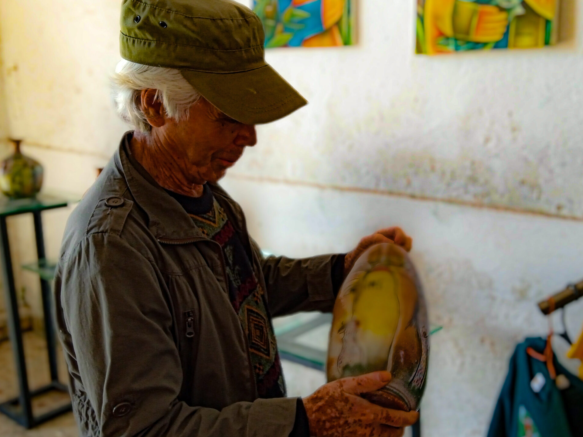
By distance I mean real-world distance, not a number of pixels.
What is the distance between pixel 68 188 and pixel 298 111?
1.92 metres

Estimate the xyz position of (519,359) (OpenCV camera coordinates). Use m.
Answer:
(0.59, 0.37, 1.60)

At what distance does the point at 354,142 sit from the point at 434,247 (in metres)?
0.50

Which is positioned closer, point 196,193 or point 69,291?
point 69,291

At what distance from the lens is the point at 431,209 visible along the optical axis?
218 centimetres

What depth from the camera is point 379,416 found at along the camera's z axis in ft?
3.50

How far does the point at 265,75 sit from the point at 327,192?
1.32m

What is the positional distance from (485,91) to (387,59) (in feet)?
1.29

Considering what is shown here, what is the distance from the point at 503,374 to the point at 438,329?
335 mm

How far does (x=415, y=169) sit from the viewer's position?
2206 millimetres

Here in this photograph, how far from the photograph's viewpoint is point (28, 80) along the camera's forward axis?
12.7ft

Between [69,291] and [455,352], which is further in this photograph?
[455,352]

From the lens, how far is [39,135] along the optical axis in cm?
393

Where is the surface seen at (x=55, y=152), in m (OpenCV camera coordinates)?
(-1.42, -0.40, 3.86)

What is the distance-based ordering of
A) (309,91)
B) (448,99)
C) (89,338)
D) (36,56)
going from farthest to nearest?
(36,56)
(309,91)
(448,99)
(89,338)

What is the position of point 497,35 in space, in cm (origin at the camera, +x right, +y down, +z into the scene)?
(62, -55, 186)

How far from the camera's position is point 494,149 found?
199 centimetres

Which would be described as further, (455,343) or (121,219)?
(455,343)

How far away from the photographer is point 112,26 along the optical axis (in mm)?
3191

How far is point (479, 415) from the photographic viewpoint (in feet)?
7.25

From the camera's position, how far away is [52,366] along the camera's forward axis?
3.58 m

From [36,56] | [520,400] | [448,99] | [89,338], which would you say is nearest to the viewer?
[89,338]

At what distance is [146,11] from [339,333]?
2.32 feet
